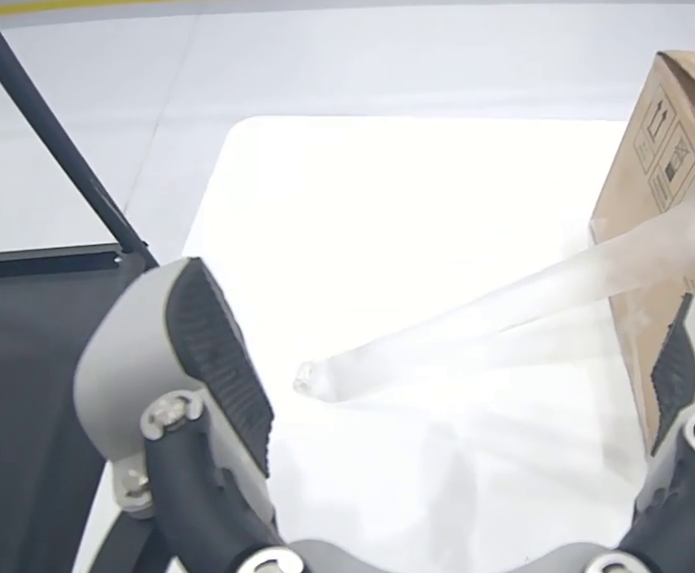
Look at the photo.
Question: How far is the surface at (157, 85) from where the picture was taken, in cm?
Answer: That's 177.5 centimeters.

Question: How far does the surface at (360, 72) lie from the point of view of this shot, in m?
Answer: Roughly 1.691 meters.

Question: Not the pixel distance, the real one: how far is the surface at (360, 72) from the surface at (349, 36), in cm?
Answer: About 26.7 centimeters, straight-line.

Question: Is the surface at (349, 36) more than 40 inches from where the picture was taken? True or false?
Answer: true

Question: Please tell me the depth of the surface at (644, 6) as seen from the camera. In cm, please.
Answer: I'd estimate 175.0 centimeters.

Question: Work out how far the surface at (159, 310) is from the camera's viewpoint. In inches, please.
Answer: 3.9 inches or so.

